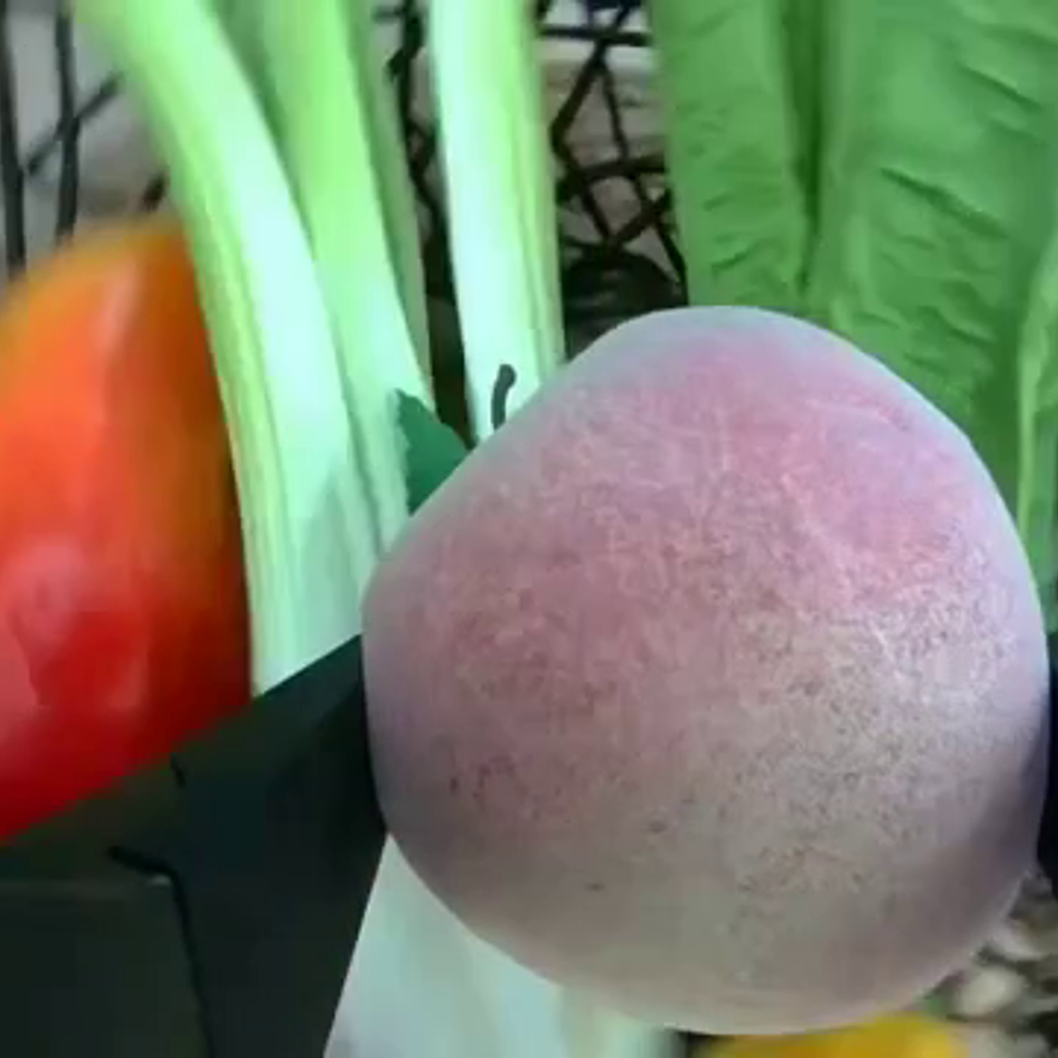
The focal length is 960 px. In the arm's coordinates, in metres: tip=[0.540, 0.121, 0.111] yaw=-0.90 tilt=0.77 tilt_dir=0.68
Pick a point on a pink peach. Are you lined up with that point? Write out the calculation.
Pink peach: pixel (709, 665)
Where the gripper would land if lowered straight down: (732, 695)
Error right in the image ≈ -0.004 m
Error up in the image ≈ -0.005 m (measured parallel to the ground, though from here the point appears above the landing spot)
Image right, in the arm's axes = (cos(yaw), sin(yaw)) = (cos(-0.90), sin(-0.90)) = (0.622, -0.783)
Image up, in the arm's axes = (-sin(yaw), cos(yaw)) = (0.783, 0.622)
Move = error right × image right + error up × image up = -0.004 × (0.622, -0.783) + (-0.005) × (0.783, 0.622) = (-0.006, 0.000) m
Target = tip + move = (0.540, 0.121) + (-0.006, 0.000) = (0.534, 0.121) m
Length of the move = √((-0.006)² + 0.000²) = 0.006 m
Lined up (within 0.02 m)? 0.006 < 0.02, so yes
